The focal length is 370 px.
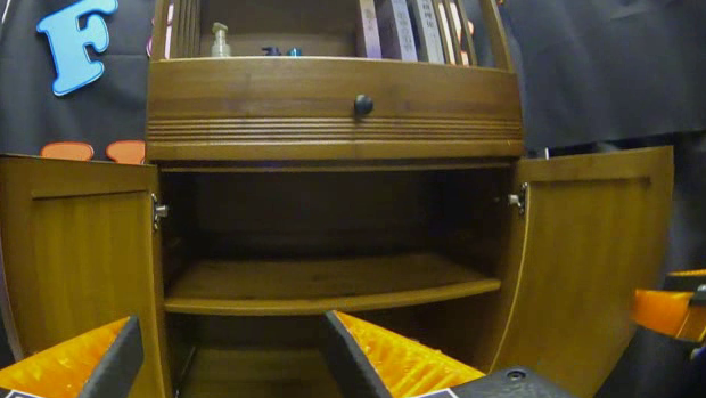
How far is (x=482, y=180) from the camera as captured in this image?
2.056ft

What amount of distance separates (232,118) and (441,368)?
0.38m

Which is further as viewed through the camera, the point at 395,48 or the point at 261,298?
the point at 395,48

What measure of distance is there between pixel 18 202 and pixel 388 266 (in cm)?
61.4

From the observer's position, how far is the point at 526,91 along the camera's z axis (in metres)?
1.14

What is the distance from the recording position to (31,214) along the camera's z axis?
0.16 metres

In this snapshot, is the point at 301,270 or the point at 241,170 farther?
the point at 301,270

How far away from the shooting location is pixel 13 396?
5.0 centimetres

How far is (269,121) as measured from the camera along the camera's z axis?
1.363ft

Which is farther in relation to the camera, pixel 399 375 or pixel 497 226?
pixel 497 226

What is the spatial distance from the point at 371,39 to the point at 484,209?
41.9 centimetres

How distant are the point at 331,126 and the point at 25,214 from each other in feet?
1.15

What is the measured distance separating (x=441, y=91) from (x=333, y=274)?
384 mm

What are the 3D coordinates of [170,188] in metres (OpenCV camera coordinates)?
(-0.255, -0.013, 0.466)

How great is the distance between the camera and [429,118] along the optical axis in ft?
1.55

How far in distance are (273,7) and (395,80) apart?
520 millimetres

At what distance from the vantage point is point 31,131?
2.078 feet

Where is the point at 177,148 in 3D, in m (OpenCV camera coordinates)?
(-0.203, -0.065, 0.384)

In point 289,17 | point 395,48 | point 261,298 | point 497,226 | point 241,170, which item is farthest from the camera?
point 289,17

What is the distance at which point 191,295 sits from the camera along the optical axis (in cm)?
46.8

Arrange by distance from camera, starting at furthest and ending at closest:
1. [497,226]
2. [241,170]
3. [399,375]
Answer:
[497,226]
[241,170]
[399,375]

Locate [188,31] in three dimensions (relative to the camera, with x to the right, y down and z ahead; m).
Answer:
(-0.285, -0.350, 0.549)

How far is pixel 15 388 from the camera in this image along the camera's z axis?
0.06m
